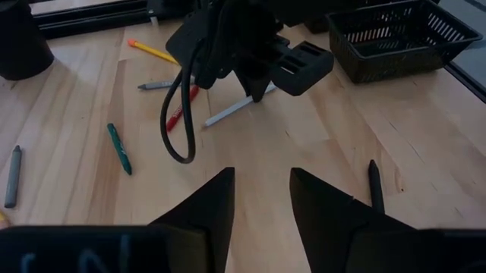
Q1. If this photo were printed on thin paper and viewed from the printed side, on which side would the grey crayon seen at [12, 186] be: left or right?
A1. left

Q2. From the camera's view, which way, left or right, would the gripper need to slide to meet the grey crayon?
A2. left

